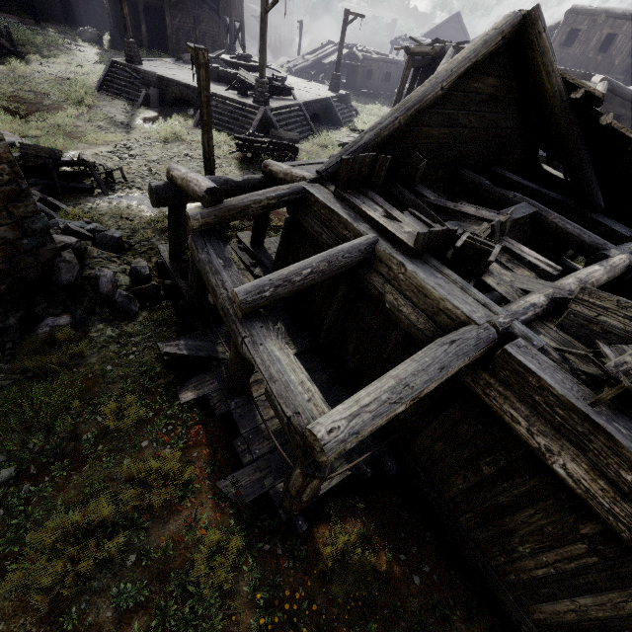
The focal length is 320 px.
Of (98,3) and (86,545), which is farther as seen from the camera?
(98,3)

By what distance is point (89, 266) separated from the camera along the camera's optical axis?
25.9 feet

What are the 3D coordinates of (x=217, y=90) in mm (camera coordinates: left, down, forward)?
(5956, -13679, 19156)

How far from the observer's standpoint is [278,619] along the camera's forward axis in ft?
13.3

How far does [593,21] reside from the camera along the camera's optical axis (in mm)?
19984

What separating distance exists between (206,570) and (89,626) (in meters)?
1.28

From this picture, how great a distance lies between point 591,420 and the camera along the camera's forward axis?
3166 mm

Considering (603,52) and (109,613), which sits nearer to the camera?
(109,613)

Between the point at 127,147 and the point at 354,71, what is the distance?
100 ft

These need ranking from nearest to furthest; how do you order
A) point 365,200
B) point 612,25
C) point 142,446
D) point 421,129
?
point 142,446
point 365,200
point 421,129
point 612,25

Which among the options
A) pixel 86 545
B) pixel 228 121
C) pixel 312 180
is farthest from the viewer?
pixel 228 121

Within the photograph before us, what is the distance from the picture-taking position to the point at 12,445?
456 centimetres

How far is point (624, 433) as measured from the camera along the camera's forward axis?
3096 mm

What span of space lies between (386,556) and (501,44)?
9.90m

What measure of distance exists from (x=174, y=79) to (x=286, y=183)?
1779 cm

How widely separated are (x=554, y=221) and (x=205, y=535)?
29.4ft

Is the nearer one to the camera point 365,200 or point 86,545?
point 86,545

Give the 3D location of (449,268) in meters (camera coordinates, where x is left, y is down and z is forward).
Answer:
(-2.13, -0.76, 5.04)

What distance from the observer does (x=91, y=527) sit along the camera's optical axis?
4176 mm

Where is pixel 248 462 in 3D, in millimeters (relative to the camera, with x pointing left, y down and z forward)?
(1145, 2482, 5348)

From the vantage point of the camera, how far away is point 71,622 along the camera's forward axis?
352 centimetres

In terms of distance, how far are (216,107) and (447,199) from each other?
55.5 feet

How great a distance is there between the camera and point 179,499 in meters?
4.69
